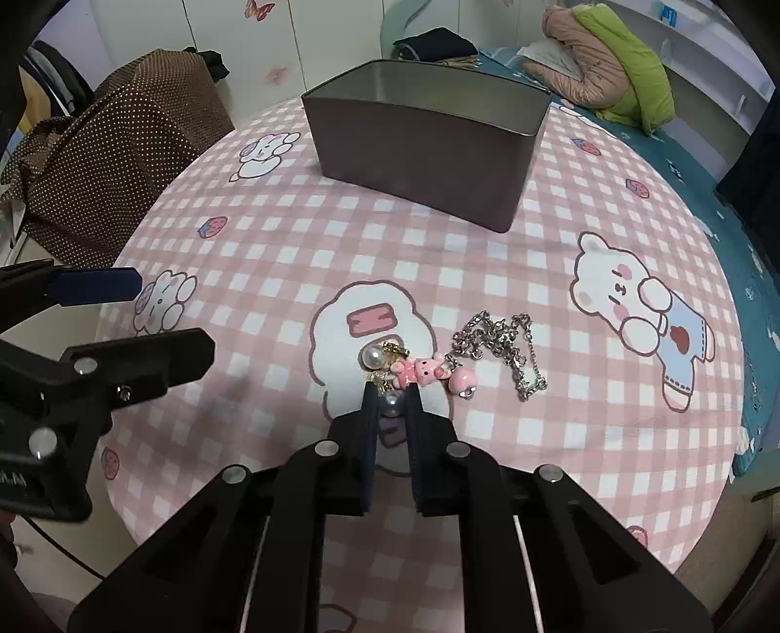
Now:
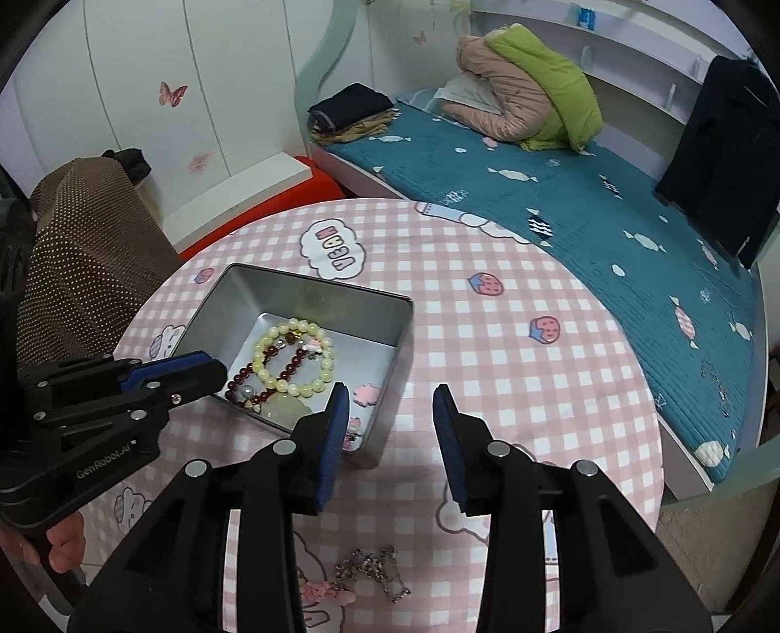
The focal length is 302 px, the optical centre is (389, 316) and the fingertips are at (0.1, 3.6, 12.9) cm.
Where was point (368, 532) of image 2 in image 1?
[498, 295]
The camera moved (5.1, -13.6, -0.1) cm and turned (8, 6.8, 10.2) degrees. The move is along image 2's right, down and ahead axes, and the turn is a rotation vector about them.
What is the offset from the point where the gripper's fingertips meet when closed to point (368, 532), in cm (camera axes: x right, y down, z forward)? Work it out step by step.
Same point in image 1: (498, 295)
Lens distortion: too large to triangulate
Depth by eye ≈ 15.6 cm
Right of the camera ≈ -1.3 cm
Down from the camera ≈ 13.8 cm
Offset = (right, down, depth) − fingertips = (-1.3, 13.8, 15.6) − (0.1, 3.6, 12.9) = (-1.4, 10.2, 2.7) cm
Between the fingers? no
